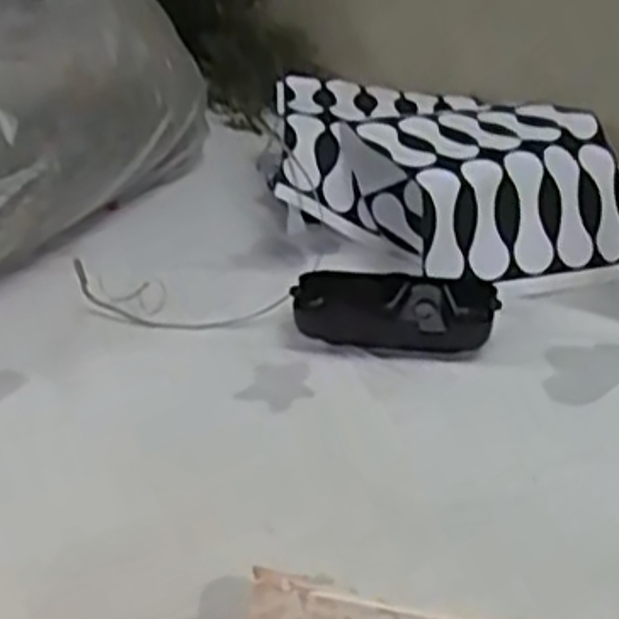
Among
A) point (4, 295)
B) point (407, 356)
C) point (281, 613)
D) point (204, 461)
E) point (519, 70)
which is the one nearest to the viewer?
point (281, 613)

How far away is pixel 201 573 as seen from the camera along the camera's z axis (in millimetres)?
412

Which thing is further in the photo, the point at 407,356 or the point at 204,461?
the point at 407,356

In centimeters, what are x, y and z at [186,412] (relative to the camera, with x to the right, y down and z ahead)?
(-6.2, 5.2, 50.6)

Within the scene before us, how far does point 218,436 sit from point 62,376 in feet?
0.334

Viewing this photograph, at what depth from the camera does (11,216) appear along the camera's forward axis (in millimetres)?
585

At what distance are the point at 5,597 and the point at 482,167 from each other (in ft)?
1.158

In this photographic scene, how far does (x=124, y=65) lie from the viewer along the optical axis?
0.678m

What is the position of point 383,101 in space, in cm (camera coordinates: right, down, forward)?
(5.4, -15.2, 74.0)

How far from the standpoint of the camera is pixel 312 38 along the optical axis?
0.892 m

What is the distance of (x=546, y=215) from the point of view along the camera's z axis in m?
0.607

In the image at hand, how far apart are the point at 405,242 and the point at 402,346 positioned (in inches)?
5.27

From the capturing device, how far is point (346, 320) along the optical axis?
56.0 centimetres

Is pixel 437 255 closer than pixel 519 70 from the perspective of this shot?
Yes

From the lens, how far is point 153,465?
0.470 meters

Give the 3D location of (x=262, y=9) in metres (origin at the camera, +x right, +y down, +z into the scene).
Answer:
(-0.042, -0.272, 0.924)

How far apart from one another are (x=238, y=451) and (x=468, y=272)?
188 mm

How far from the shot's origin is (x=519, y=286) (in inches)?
23.40

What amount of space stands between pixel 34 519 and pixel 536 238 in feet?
1.082

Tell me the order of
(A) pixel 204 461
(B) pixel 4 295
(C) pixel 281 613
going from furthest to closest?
(B) pixel 4 295 > (A) pixel 204 461 > (C) pixel 281 613

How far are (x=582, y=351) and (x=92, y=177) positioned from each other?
1.041 feet

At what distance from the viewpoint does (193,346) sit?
1.832 feet
